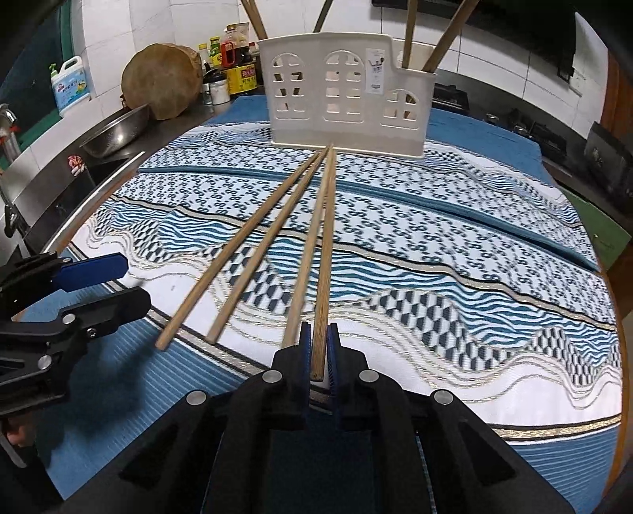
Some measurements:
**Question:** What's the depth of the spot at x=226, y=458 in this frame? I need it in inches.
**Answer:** 1.7 inches

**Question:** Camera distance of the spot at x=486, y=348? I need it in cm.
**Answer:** 11.6 centimeters

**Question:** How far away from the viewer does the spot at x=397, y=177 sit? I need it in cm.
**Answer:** 21.9 centimeters

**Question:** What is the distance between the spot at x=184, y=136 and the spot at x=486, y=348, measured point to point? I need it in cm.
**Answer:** 51.2 centimeters

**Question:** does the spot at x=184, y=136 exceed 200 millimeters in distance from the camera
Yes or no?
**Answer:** yes

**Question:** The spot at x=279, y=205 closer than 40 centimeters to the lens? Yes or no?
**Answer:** yes

